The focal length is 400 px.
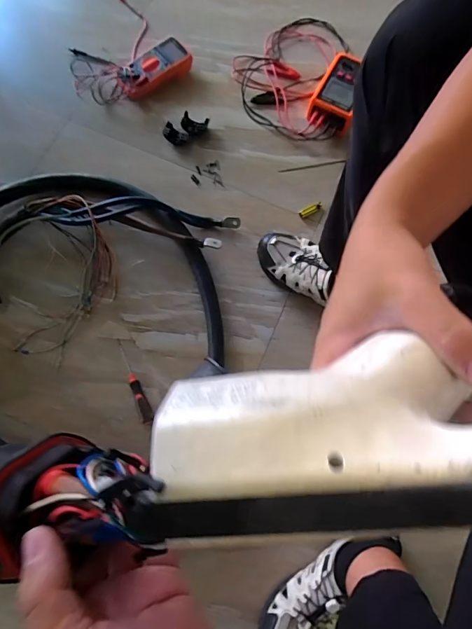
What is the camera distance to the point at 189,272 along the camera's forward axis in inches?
32.34

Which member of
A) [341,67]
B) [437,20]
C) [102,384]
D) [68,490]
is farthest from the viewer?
[341,67]

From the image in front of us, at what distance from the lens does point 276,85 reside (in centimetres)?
98.0

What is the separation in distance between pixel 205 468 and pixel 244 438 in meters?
0.020

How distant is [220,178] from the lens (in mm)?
891

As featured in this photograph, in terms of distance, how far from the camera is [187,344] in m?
0.775

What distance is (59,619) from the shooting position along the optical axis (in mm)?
167

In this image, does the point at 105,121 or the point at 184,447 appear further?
the point at 105,121

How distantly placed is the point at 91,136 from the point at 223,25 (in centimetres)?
50.2

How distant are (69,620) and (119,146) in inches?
35.43

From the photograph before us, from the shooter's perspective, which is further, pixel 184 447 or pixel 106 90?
pixel 106 90

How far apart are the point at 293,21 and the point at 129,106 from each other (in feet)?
1.589

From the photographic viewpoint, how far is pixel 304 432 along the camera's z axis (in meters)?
0.163

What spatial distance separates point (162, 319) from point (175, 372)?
0.109 metres

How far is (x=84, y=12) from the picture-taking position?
3.360 ft

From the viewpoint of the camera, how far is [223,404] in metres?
0.179

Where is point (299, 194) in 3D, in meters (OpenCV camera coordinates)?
(0.139, -0.263, 0.881)

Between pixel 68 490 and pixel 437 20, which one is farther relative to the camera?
pixel 437 20

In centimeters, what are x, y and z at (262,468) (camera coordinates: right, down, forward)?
(1.0, 6.0, 15.6)

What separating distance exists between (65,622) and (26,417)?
63.1 centimetres

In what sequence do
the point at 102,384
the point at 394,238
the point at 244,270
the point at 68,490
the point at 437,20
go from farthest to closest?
the point at 244,270 > the point at 102,384 > the point at 437,20 > the point at 394,238 > the point at 68,490

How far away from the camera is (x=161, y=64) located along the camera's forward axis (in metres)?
0.954

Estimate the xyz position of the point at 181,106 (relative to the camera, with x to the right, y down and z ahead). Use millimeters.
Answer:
(-128, -490, 951)
